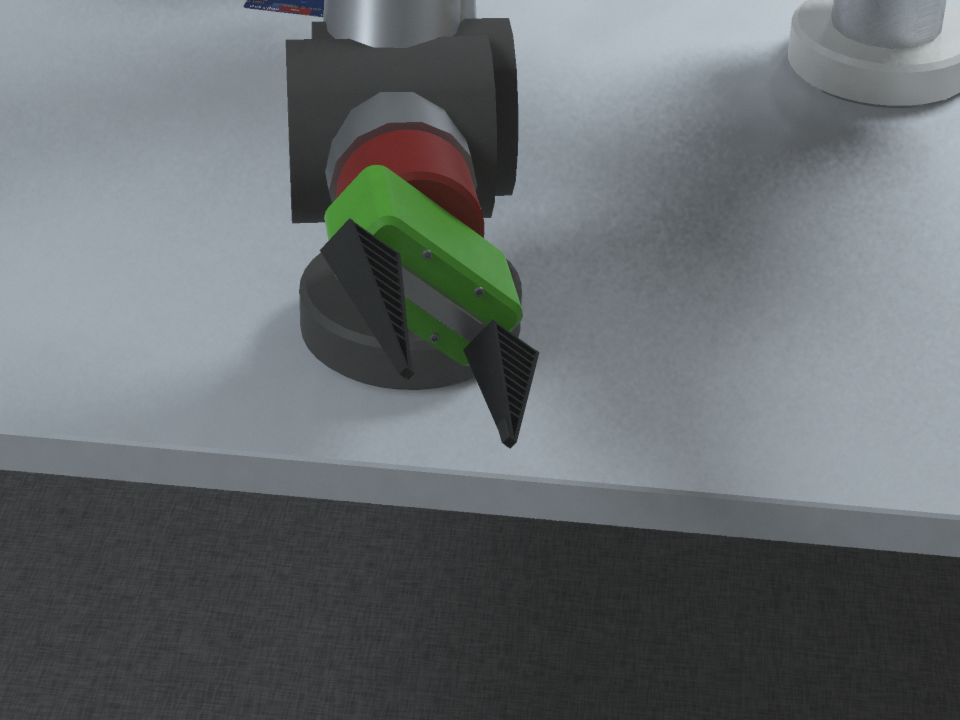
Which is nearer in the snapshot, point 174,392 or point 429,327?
point 429,327

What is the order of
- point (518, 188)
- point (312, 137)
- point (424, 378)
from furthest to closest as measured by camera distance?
point (518, 188)
point (424, 378)
point (312, 137)

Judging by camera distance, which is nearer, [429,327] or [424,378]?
[429,327]

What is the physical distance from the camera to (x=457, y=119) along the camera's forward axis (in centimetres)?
112.7

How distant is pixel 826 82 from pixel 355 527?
0.892 metres

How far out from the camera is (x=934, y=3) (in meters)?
1.526

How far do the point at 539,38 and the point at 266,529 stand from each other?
31.83 inches

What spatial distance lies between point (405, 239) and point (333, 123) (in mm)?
142

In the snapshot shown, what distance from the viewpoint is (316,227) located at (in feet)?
4.540

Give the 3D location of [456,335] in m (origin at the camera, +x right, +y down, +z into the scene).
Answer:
(-0.012, -0.012, 1.038)

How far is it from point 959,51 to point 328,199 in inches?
23.59

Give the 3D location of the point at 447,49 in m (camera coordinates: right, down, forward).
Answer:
(-0.018, -0.168, 1.145)

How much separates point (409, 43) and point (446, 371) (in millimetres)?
199

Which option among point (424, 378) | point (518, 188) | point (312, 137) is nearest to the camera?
point (312, 137)

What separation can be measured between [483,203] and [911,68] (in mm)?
491

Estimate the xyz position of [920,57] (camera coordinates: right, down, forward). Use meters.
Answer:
(0.318, -0.218, 1.526)

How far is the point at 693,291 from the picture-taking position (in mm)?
1333

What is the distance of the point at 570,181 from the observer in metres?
1.440

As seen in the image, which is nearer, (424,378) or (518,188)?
(424,378)

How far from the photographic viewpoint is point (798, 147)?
58.48 inches

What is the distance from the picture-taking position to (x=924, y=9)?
1523 mm

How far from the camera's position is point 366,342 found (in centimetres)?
122.2

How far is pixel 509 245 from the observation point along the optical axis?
1371mm
